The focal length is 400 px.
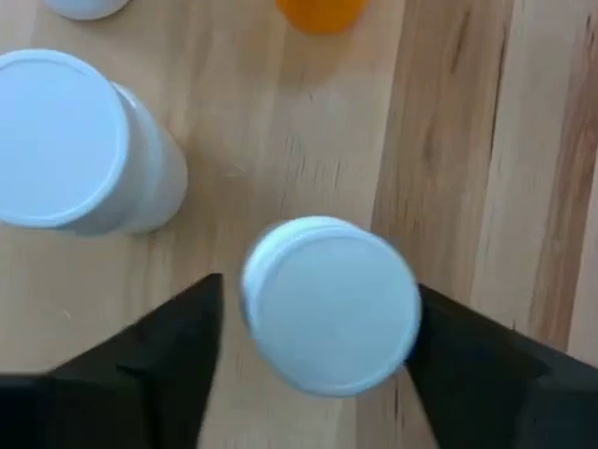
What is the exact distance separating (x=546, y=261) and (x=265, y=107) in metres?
0.126

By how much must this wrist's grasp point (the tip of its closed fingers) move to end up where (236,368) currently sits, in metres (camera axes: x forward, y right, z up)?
(0.038, -0.028, -0.033)

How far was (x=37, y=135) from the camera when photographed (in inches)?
2.96

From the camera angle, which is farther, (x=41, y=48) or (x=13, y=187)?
(x=41, y=48)

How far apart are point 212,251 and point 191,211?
0.017 metres

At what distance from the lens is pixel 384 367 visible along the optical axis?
0.083 m

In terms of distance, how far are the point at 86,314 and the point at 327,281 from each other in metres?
0.104

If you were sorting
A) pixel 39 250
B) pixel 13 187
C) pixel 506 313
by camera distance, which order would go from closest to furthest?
1. pixel 13 187
2. pixel 39 250
3. pixel 506 313

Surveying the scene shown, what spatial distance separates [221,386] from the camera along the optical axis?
0.483 ft

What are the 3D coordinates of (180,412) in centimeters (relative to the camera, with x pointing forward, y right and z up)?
(7.0, -2.1, -3.3)

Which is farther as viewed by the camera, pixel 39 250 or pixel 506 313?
pixel 506 313

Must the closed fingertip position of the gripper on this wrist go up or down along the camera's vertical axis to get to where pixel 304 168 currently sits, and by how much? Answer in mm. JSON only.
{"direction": "up", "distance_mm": 41}

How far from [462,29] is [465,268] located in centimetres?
9.4

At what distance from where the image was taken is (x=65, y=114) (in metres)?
0.076

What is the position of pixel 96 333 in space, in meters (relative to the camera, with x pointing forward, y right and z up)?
(0.142, -0.074, -0.040)

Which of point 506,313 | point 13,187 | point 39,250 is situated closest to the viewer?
point 13,187

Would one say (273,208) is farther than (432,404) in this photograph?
Yes

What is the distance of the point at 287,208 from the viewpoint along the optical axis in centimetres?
15.2

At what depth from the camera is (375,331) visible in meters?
0.083

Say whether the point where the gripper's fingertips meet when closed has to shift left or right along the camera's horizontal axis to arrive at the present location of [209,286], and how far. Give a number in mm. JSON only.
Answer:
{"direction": "left", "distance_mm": 26}

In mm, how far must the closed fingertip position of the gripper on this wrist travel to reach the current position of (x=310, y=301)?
28

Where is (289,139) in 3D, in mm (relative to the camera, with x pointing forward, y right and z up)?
(152, -4, 32)

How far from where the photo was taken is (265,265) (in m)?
0.082

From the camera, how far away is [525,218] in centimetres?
16.4

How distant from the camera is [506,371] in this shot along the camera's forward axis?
0.212 ft

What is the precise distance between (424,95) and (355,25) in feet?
0.123

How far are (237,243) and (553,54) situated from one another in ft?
0.483
